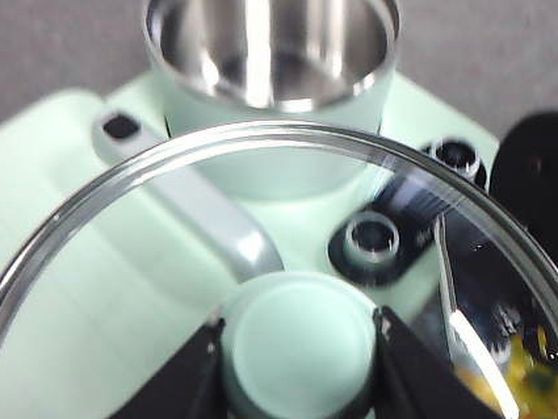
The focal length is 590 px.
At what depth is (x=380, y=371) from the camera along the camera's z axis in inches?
4.22

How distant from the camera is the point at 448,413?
82 millimetres

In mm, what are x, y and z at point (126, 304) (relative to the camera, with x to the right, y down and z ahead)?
(-80, 49, 318)

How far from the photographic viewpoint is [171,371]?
9.7cm

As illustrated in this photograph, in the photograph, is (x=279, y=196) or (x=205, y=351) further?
(x=279, y=196)

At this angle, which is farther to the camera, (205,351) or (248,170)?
(248,170)

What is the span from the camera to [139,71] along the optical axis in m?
0.529

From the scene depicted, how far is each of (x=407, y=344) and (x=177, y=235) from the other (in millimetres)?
248

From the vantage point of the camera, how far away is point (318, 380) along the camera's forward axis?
0.104 metres

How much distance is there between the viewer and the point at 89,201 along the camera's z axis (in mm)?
170

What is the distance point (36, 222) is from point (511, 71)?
1.366ft

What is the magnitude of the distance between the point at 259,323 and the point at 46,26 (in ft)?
1.753

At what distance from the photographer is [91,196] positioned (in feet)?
0.559

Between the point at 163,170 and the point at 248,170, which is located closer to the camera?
the point at 163,170

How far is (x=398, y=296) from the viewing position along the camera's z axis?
1.156ft

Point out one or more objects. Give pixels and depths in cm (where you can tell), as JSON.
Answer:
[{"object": "small steamer", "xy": [271, 70], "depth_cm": 44.9}, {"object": "lid", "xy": [66, 255]}]

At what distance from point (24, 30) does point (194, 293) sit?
0.368 m

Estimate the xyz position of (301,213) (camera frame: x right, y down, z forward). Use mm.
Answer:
(14, 3, 384)
